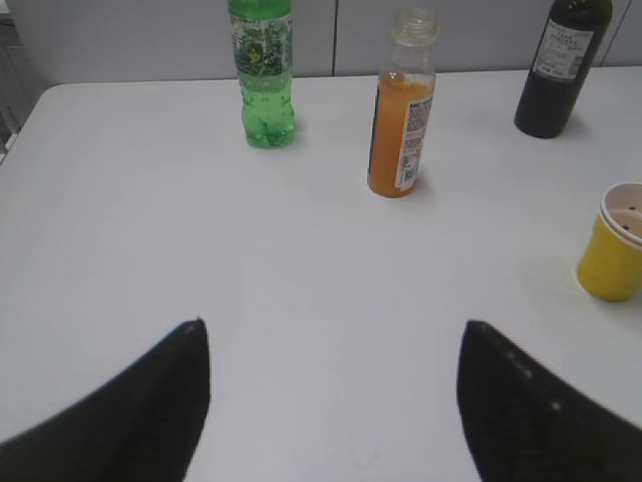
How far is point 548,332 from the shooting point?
410 mm

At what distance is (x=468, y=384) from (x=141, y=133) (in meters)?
0.543

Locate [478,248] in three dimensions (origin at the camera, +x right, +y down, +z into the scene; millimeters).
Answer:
(148, 21, 474)

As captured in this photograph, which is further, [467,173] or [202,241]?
[467,173]

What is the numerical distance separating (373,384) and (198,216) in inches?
9.29

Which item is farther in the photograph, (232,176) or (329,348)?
(232,176)

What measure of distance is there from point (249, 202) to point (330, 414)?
0.232m

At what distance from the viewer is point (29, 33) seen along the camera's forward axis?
593 millimetres

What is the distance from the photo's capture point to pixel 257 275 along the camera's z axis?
439 millimetres

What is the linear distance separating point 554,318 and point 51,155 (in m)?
0.528

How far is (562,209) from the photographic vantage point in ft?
1.703

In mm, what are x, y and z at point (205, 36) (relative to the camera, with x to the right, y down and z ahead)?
(-151, -239, 626)

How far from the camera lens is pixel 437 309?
423mm

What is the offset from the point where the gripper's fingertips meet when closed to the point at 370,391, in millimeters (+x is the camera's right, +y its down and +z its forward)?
(32, 91, 249)

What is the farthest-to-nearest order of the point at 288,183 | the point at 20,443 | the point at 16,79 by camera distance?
the point at 16,79 → the point at 288,183 → the point at 20,443

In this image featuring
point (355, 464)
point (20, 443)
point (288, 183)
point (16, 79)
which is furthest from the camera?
point (16, 79)

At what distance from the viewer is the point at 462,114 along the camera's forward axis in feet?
2.084

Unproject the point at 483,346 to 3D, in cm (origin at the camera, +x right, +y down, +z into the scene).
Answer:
(3.3, 2.5, 10.4)

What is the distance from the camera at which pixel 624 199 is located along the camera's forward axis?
40.3cm

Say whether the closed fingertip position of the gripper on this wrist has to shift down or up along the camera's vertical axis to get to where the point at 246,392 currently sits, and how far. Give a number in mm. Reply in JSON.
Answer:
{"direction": "down", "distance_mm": 90}

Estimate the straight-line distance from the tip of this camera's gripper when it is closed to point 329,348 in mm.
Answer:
280

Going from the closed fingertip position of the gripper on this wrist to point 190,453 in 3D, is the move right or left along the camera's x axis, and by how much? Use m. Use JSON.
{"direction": "left", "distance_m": 0.031}

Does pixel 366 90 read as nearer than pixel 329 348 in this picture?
No

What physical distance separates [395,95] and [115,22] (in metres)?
0.378

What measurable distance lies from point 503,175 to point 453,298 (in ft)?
0.633

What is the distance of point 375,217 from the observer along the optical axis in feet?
1.630

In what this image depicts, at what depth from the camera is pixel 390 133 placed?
459 millimetres
